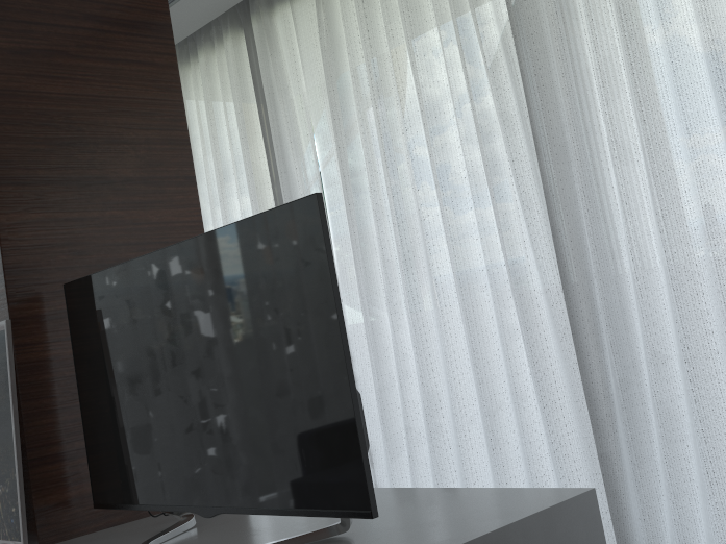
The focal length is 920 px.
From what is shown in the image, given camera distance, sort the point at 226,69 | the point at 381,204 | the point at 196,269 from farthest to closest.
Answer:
the point at 226,69
the point at 381,204
the point at 196,269

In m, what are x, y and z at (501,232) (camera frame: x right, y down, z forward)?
(0.48, -0.14, 3.27)

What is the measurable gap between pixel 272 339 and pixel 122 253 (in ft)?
3.92

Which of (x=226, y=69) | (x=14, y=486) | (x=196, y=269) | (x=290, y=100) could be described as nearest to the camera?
(x=196, y=269)

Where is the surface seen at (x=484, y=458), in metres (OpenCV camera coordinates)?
(0.45, 0.69, 3.51)

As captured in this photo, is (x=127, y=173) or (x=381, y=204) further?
(x=381, y=204)

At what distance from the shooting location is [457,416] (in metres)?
3.52

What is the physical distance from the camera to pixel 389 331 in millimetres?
3798

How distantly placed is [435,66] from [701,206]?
119 cm

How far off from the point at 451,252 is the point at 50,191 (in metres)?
1.45

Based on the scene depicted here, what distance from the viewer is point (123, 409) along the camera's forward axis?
265 centimetres

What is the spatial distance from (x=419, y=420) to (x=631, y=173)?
4.38 feet

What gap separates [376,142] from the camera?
377 centimetres

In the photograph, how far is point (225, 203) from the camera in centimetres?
442

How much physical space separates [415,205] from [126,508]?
64.1 inches

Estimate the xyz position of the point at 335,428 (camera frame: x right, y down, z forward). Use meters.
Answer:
(-0.06, 0.34, 2.02)

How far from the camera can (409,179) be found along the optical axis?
3.65 metres

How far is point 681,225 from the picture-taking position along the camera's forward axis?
284 cm

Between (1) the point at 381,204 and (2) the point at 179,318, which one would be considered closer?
(2) the point at 179,318

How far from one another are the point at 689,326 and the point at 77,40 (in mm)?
2228

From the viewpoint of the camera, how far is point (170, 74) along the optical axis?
11.2ft

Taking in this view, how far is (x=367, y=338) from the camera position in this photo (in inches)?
149

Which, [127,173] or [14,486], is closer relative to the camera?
[14,486]
